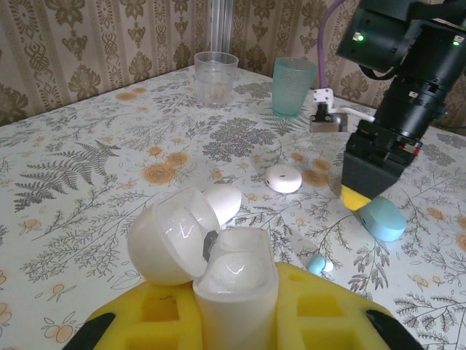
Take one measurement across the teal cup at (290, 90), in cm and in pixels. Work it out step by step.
Real size ≈ 11.1 cm
Edges: (287, 116), (296, 58)
Apparent size = √((296 - 287)² + (116 - 58)²) = 59 px
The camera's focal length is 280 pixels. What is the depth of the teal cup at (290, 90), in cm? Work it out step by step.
Depth = focal length · real size / apparent size = 280 · 11.1 / 59 = 52.7 cm
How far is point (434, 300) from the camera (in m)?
0.27
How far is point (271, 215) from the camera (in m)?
0.34
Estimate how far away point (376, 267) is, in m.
0.30
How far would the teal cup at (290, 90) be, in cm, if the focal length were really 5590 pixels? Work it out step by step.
Depth = focal length · real size / apparent size = 5590 · 11.1 / 59 = 1051.7 cm
